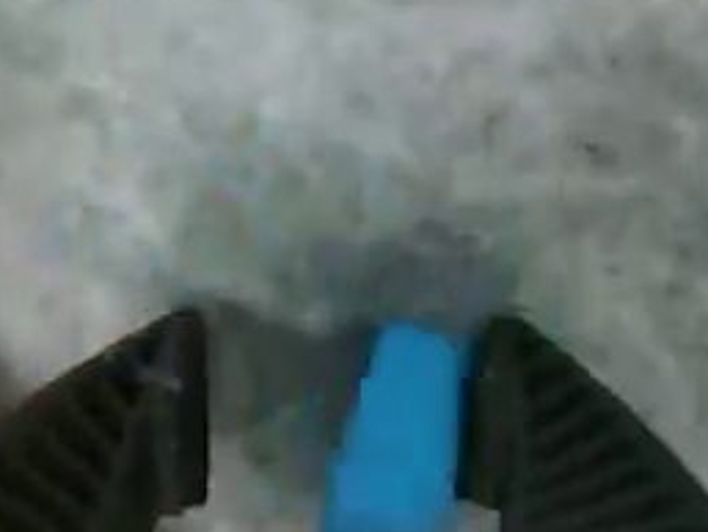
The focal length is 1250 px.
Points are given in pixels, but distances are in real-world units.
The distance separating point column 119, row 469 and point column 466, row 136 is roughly five centimetres.
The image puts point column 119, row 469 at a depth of ten centimetres.
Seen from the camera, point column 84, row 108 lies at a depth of twelve centimetres.
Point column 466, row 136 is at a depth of twelve centimetres.
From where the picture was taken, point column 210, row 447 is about thirteen centimetres away.
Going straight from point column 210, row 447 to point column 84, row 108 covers four centimetres.
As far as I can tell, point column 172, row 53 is twelve centimetres from the camera.
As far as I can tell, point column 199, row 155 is twelve centimetres from the camera.
